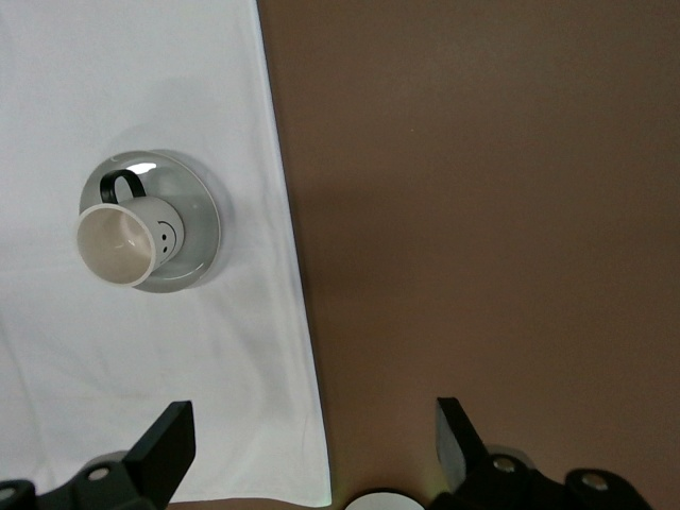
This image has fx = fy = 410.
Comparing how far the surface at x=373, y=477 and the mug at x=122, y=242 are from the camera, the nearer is the mug at x=122, y=242.
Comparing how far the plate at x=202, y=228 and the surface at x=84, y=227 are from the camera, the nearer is the surface at x=84, y=227.
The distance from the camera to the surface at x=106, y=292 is 560 millimeters.
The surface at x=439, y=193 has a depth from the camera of 479 millimeters.
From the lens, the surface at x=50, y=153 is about 509 millimeters away.
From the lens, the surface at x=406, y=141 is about 466 millimeters away.
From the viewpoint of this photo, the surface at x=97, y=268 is 460 millimeters away.
